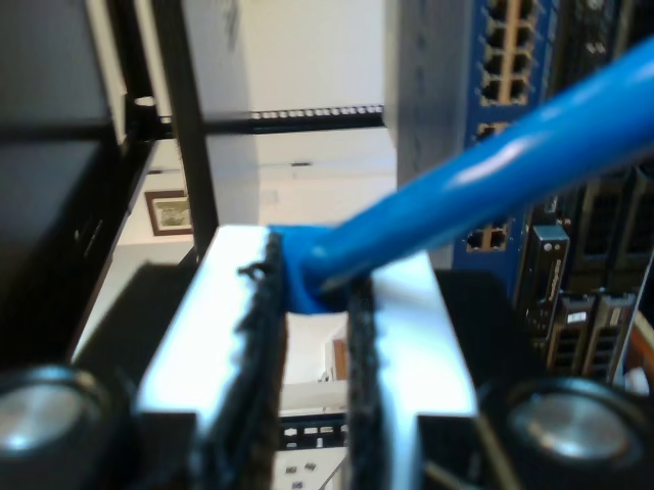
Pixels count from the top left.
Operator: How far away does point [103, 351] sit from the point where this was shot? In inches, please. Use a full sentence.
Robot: The distance between the lens and point [103, 351] is 2.9 in.
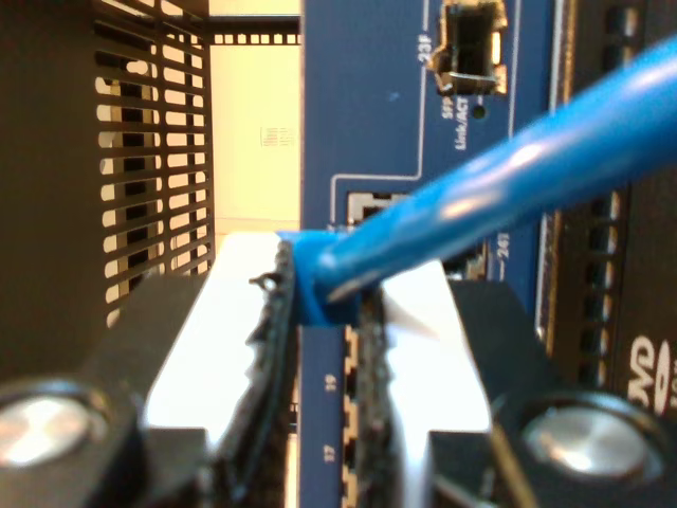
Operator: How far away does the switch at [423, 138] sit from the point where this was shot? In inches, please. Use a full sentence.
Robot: The distance between the lens and the switch at [423, 138] is 4.7 in.
